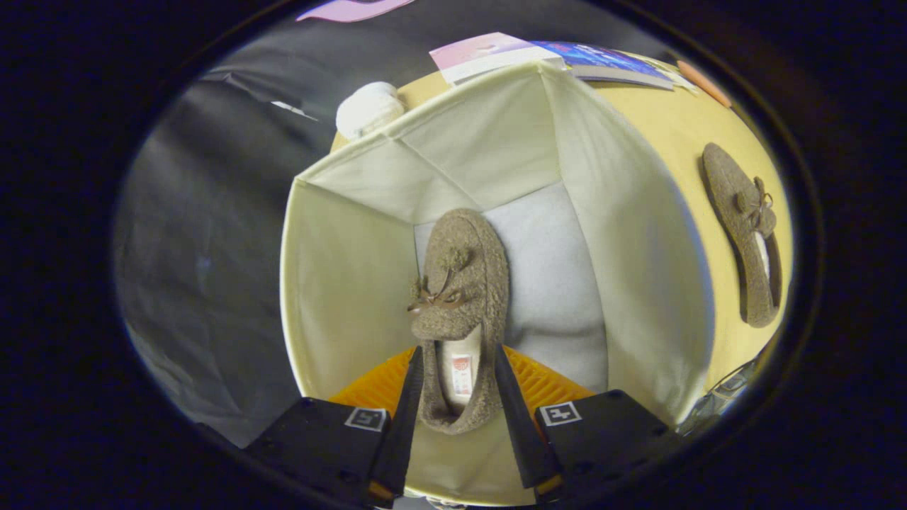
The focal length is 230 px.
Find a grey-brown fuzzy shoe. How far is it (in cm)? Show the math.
Pixel: (461, 291)
Edge pixels: (414, 318), (503, 324)
Apparent size = √((503 − 414)² + (324 − 318)²) = 89 px
Actual size ≈ 6.9 cm
Distance = focal length × actual size ÷ apparent size = 230 × 6.9 ÷ 89 = 17.8 cm
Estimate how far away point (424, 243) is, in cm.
25.9
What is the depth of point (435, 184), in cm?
17.0
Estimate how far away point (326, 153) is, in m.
0.569
